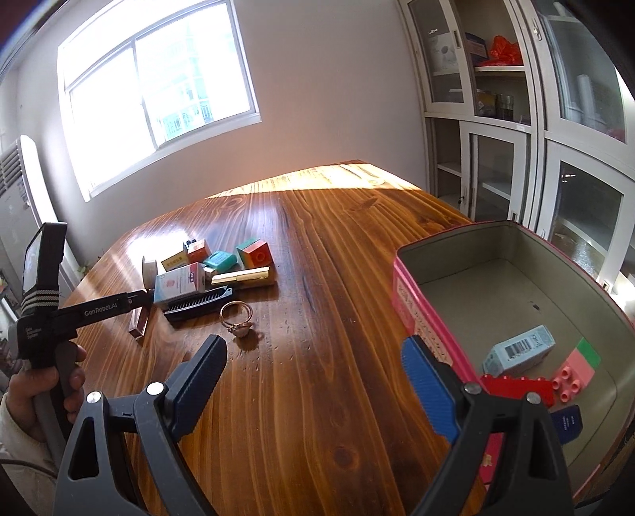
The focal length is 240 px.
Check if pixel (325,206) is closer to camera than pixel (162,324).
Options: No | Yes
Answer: No
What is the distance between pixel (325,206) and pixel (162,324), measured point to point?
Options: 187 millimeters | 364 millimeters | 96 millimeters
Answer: 364 millimeters
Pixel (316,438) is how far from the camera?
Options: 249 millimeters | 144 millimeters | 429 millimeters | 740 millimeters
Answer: 144 millimeters
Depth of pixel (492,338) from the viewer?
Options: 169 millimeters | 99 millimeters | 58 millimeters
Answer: 169 millimeters
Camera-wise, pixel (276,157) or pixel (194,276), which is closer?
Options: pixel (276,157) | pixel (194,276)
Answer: pixel (194,276)
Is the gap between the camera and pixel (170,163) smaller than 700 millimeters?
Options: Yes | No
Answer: No
